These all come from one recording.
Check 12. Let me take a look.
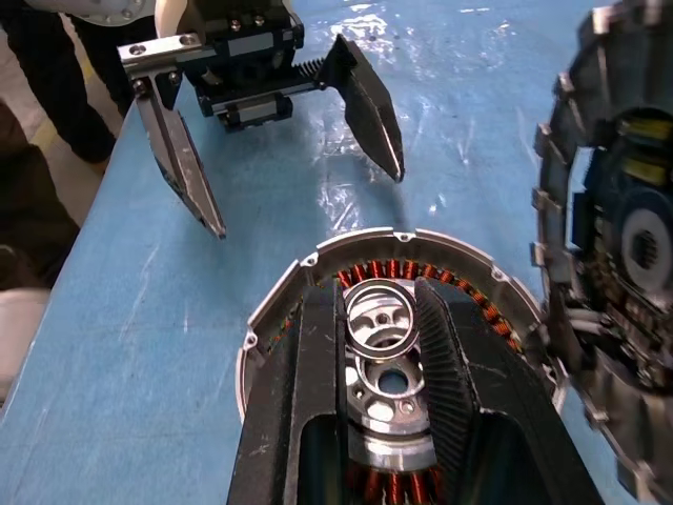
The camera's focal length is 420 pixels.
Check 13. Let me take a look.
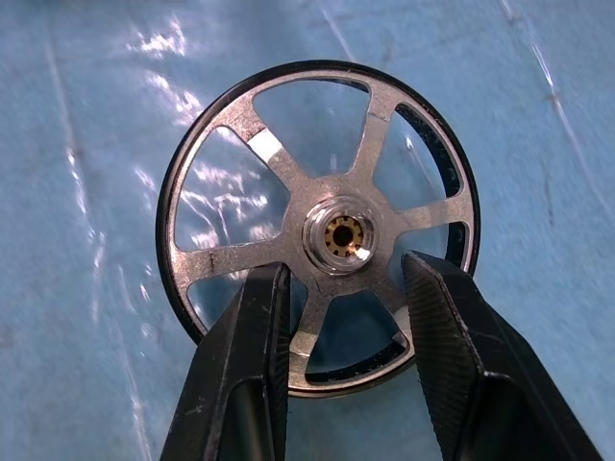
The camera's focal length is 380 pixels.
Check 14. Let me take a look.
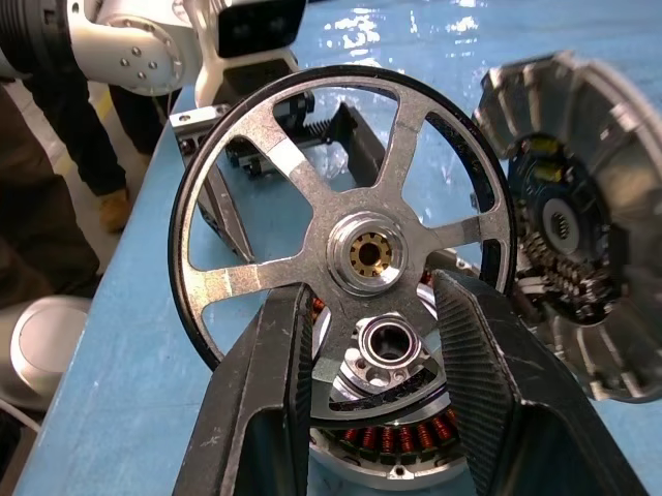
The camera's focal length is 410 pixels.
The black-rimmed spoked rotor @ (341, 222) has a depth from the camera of 9.7 cm.
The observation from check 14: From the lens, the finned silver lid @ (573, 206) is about 10.5 cm away.
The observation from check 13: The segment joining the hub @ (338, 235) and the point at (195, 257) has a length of 3.5 cm.
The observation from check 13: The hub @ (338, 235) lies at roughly 9.5 cm from the camera.
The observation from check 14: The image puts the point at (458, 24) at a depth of 40.0 cm.
